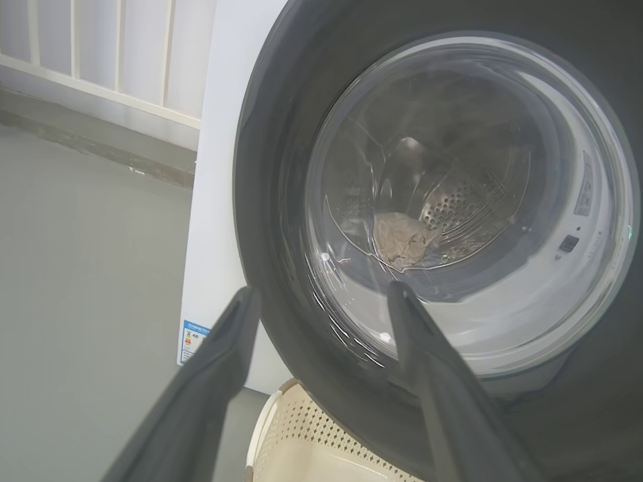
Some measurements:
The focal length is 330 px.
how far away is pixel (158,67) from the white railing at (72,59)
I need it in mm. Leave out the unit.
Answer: 308
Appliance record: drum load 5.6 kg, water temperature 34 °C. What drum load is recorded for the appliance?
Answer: The recorded drum load is 5.6 kg.
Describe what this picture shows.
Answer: A two-fingered gripper points at the round glass door of a white front-loading washing machine with a crumpled beige item visible through the glass, beside a perforated basket on a grey floor.
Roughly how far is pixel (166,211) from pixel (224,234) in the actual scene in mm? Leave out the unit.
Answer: 670
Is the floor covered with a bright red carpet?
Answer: No, the floor is plain and grey.
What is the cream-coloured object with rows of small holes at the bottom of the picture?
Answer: It is a plastic basket.
